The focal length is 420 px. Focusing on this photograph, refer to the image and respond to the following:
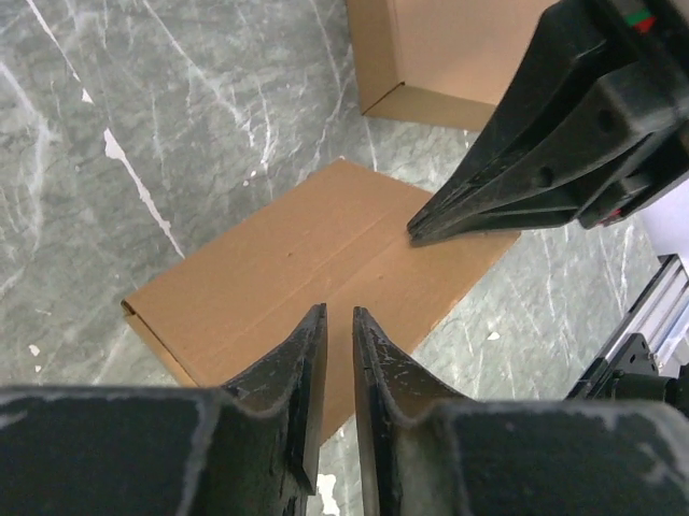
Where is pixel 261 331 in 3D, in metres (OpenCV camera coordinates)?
(-0.037, 0.032, 0.190)

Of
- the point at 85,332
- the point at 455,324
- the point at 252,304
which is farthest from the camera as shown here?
the point at 455,324

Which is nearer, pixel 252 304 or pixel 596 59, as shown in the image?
pixel 596 59

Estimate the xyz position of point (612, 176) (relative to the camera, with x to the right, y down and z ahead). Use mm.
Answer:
(103, -32, 160)

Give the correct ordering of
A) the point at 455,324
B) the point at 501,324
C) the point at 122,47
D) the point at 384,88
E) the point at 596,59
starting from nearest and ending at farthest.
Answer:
the point at 596,59 < the point at 122,47 < the point at 384,88 < the point at 455,324 < the point at 501,324

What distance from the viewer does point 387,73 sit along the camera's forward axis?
0.351 m

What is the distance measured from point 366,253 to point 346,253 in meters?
0.011

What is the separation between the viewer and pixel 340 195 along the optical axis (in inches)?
10.72

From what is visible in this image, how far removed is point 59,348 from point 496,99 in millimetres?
403

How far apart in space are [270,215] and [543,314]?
0.356m

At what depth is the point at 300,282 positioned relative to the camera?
0.710 ft

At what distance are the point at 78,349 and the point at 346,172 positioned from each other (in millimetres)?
204

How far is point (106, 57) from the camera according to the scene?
28.7 cm

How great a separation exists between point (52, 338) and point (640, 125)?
0.996 feet

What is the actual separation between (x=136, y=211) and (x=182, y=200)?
3.2 centimetres

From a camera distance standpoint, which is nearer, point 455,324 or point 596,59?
point 596,59

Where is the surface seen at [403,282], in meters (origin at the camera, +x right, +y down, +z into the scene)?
(0.029, 0.011, 0.209)

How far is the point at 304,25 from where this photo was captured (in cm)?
37.3

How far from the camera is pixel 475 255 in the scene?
217 millimetres

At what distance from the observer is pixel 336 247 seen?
23.4cm

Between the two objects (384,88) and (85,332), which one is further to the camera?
(384,88)

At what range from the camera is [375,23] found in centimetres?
36.1

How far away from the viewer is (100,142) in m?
0.278
